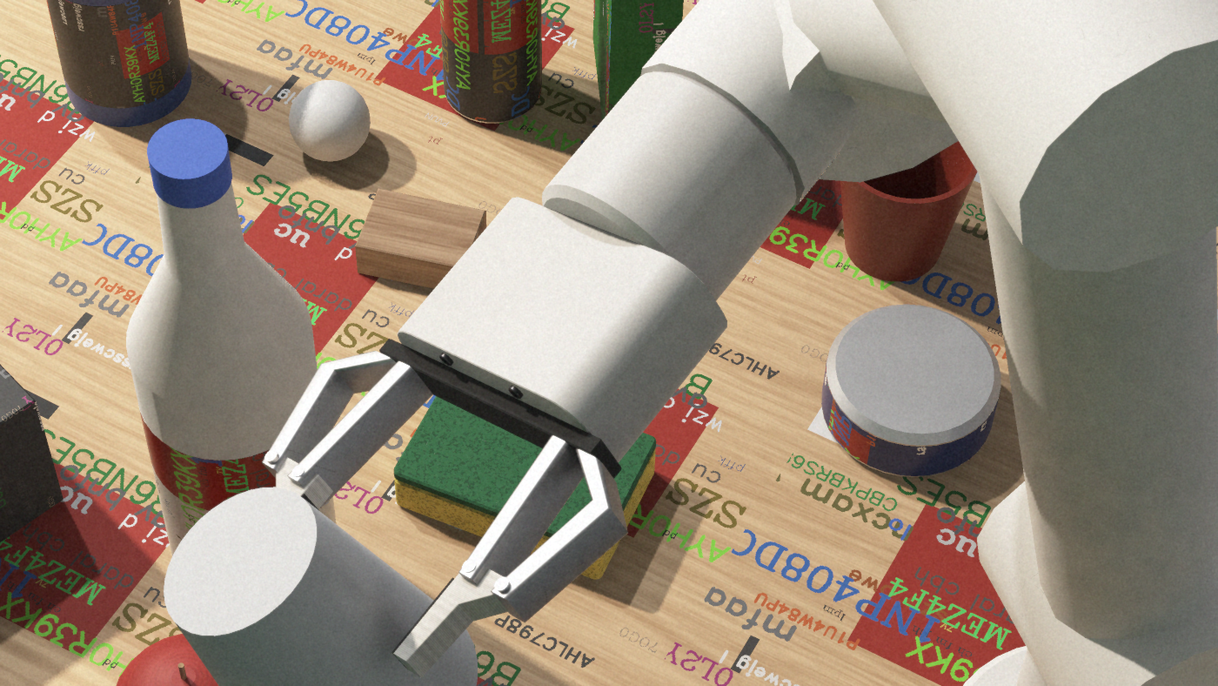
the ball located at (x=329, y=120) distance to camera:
129.9 centimetres
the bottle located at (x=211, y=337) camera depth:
98.9 centimetres
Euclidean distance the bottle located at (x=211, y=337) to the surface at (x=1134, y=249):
42.7 centimetres
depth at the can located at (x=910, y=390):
120.6 centimetres
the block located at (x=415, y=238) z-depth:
127.2 centimetres
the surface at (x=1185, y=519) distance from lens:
86.9 centimetres
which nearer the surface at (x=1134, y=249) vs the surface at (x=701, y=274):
The surface at (x=1134, y=249)
